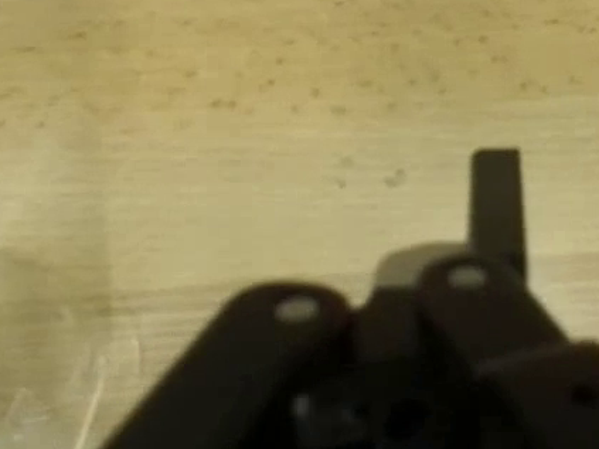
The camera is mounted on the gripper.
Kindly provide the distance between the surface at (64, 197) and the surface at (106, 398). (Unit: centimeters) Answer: 6.1
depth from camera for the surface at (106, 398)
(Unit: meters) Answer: 0.303
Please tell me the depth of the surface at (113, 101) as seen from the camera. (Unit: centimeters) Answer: 26.1
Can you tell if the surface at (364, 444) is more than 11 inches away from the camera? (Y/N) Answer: N
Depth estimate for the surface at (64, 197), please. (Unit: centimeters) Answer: 27.6
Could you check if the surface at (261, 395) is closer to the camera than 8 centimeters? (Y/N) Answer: N
